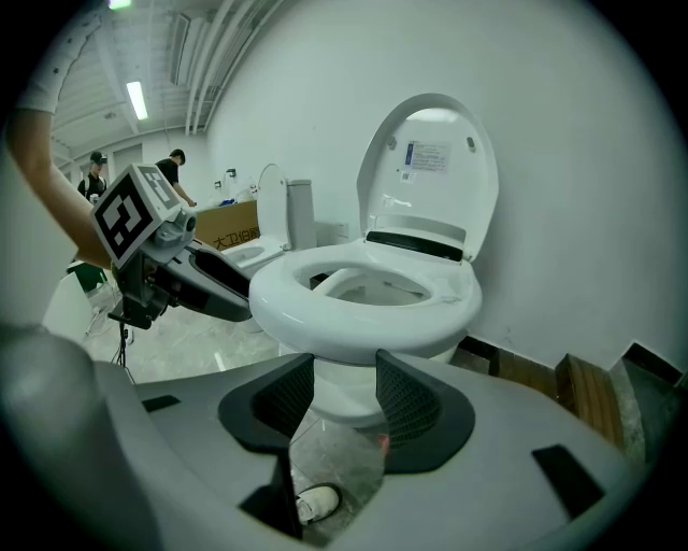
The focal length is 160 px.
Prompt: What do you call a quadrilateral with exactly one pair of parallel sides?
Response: A trapezoid (or trapezium)

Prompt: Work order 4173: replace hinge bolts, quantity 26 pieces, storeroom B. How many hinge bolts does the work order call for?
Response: The work order calls for 26 hinge bolts.

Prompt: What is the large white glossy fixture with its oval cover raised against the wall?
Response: Toilet

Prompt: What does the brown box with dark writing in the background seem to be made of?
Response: Cardboard

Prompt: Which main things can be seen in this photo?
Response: Toilets, grippers, a box, people, ceiling lights

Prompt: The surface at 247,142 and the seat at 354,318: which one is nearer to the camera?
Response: The seat at 354,318.

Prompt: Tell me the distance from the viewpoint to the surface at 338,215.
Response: 895 mm.

